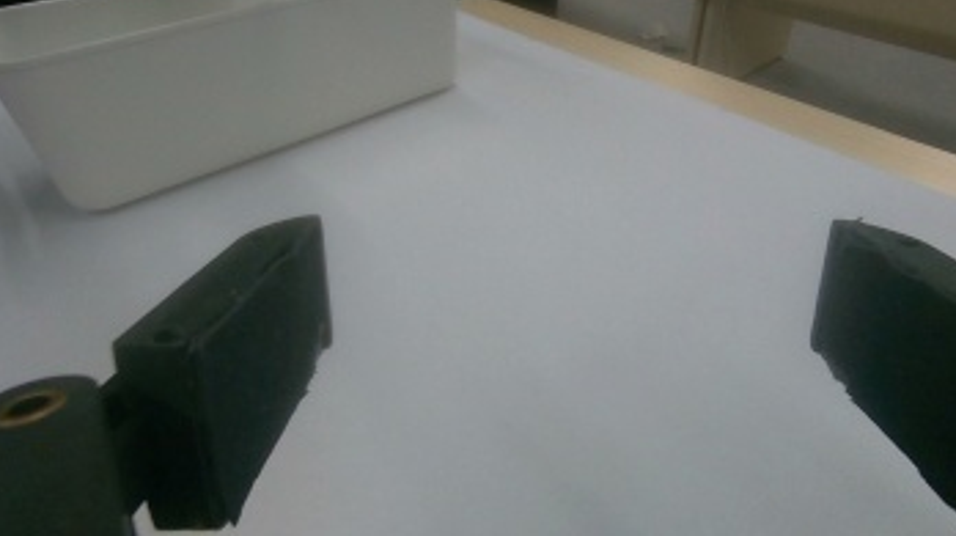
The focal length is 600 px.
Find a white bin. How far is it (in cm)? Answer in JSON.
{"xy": [166, 75], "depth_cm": 31.7}
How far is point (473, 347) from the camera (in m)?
0.257
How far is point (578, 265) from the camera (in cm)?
29.9
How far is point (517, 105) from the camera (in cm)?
43.8
